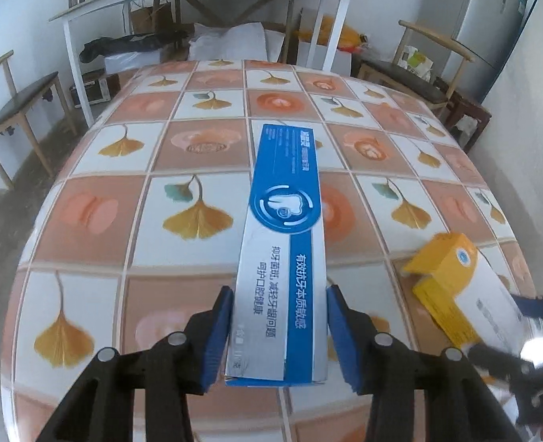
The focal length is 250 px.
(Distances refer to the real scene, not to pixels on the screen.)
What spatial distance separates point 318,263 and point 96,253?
6.06 inches

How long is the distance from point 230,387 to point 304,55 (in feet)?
5.457

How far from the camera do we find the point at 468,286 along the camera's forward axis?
128 mm

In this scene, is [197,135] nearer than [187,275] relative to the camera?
No

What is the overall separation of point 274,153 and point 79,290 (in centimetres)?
17.1

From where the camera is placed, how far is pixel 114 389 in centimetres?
4.8

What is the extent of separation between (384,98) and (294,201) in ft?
1.304

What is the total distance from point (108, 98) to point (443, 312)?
181.7 cm

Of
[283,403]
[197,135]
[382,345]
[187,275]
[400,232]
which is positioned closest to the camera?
[382,345]

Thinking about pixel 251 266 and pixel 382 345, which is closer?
pixel 382 345

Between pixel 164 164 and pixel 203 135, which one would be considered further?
pixel 203 135

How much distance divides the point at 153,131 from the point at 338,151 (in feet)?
0.683

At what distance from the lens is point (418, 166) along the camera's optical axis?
267mm

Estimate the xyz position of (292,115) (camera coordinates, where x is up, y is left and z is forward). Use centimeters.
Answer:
(13.3, -2.5, 28.9)

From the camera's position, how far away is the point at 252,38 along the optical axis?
3.407ft

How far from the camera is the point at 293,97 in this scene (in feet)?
1.077

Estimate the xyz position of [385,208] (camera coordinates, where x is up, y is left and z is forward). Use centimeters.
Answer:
(1.2, -10.5, 20.9)

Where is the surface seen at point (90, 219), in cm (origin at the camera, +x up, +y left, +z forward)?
(0.3, 14.8, 16.1)

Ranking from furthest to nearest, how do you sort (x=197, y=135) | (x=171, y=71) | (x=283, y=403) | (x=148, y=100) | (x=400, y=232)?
(x=171, y=71), (x=148, y=100), (x=197, y=135), (x=400, y=232), (x=283, y=403)

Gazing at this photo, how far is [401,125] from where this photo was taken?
33.6 centimetres

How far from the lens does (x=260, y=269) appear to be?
11.7 cm

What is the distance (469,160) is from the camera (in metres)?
0.326

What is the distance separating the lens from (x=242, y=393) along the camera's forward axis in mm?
110
